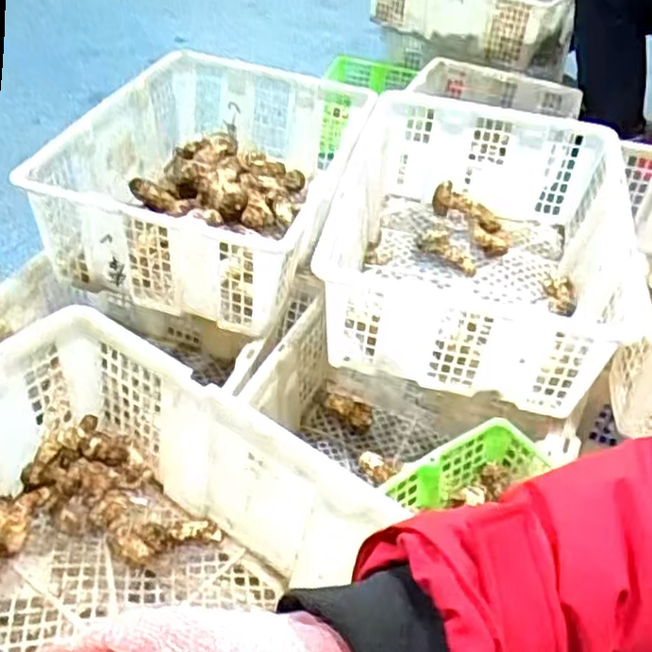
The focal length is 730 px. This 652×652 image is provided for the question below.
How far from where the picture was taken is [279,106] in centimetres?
116.5

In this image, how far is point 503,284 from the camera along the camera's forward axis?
1015mm

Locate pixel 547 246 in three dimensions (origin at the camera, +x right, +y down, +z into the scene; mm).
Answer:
(330, -118, 1093)

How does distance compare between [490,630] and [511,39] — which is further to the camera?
[511,39]

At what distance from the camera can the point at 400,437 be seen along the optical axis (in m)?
1.013

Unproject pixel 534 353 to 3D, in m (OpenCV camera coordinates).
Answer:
(0.226, 0.030, 0.796)

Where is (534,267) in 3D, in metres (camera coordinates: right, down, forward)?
(0.295, -0.083, 1.041)

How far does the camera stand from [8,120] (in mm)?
1582

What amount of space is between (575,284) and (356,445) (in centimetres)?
36.9

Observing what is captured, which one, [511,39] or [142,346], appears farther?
[511,39]

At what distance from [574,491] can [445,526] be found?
0.226ft

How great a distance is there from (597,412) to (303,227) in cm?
45.8

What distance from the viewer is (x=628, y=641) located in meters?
0.320

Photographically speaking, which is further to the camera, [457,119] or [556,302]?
[457,119]

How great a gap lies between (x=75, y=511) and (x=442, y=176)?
2.640ft

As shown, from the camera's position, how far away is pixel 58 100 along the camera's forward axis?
164.5 centimetres

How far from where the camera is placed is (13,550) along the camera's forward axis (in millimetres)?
640

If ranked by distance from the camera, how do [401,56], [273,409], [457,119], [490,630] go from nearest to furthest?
[490,630] < [273,409] < [457,119] < [401,56]

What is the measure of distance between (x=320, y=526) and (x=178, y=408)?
163 millimetres

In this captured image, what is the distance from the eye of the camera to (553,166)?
113.1cm

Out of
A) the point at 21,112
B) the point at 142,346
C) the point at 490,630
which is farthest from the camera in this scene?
the point at 21,112

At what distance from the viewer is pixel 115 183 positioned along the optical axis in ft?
3.338

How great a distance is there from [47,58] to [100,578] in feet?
4.567
